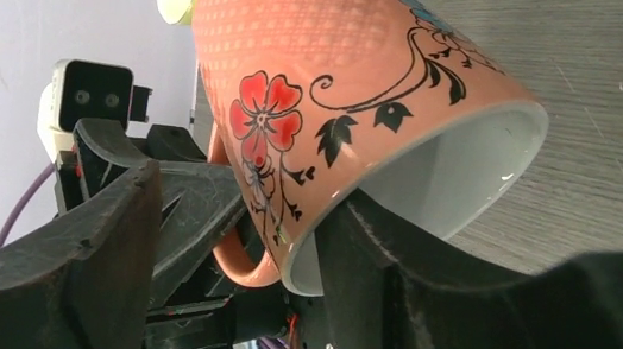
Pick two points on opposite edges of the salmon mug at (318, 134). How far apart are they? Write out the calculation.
Physical span: about 10.2 cm
Edge pixels: (195, 39), (448, 235)
Apparent span = sqrt((448 - 195)^2 + (235 - 39)^2) = 320 px
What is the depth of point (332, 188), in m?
0.109
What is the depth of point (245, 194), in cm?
13.8
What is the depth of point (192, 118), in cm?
73.8
